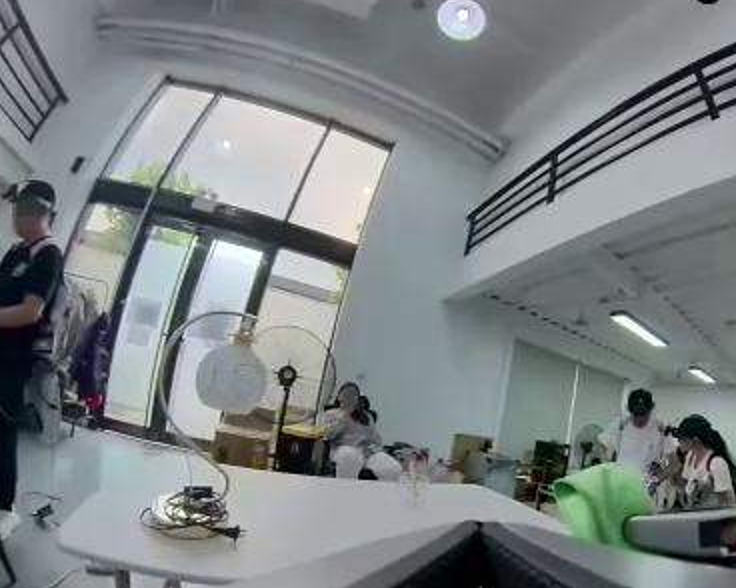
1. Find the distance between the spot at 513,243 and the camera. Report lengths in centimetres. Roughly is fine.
274 cm
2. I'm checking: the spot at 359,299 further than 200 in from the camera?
no
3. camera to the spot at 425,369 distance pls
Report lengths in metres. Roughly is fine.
3.66 m
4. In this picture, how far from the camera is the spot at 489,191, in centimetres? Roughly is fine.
432 cm
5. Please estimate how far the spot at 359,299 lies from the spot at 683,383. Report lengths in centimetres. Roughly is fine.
643 cm
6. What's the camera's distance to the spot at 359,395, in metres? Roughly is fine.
2.72 m
